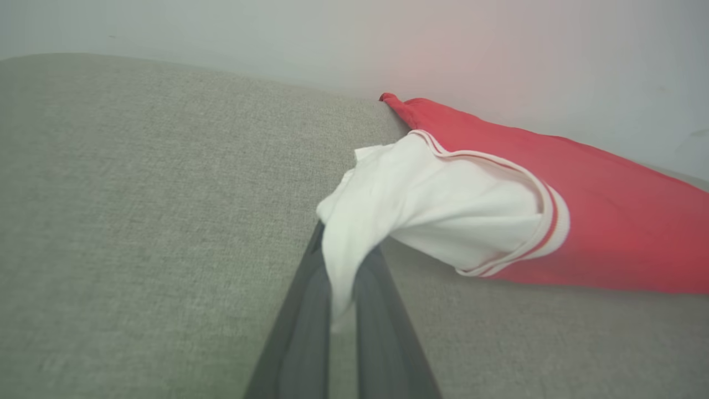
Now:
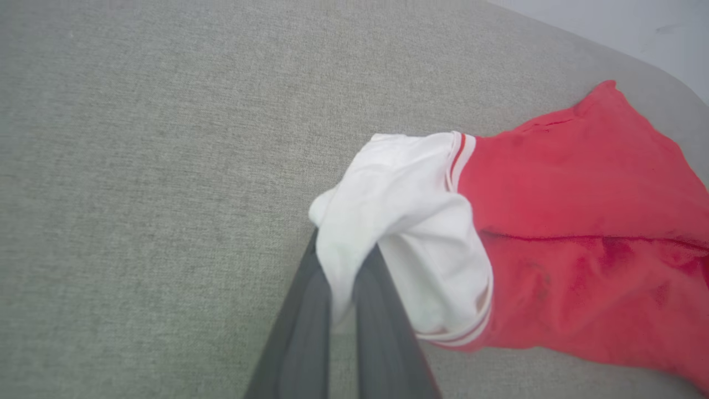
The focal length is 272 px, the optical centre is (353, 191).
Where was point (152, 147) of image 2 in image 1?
out of view
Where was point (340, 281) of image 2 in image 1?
moved
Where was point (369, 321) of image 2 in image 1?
on the gripper
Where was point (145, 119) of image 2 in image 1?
out of view
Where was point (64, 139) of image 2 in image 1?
out of view
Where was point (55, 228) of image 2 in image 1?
out of view
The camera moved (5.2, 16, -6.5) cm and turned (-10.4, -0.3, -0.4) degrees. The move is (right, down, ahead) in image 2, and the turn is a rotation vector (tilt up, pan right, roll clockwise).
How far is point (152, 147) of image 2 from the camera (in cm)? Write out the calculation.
In image 1: out of view, so can't triangulate
Depth ~ 14.5 cm
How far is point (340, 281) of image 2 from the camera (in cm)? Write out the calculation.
In image 1: it moved, so can't triangulate
Depth ~ 7.2 cm
